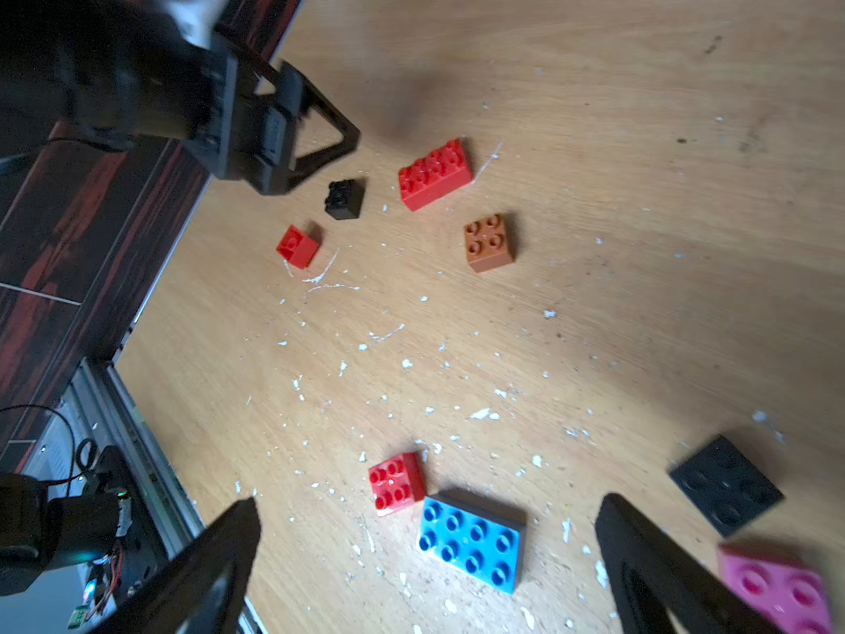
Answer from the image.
Depth of the orange-brown brick at (488,249) from the viewer (centimetres)? -> 26.2 centimeters
how far to the pink square brick at (780,588) from gripper tips in each direction
Give it in centimetres. -> right by 15.4 centimeters; down by 7.8 centimeters; forward by 2.5 centimeters
I need the approach-axis distance from the fingertips to the red square at (396,481). Give it in centimetres. -> 11.1 centimeters
how far to strafe and how far to raise or lower to aim at the orange-brown brick at (488,249)
Give it in centimetres. -> right by 4.9 centimeters; up by 1.0 centimeters
how much do we shift the wrist sideways to center the fingers on the red square at (396,481)
Give it in centimetres. -> left by 1.7 centimeters
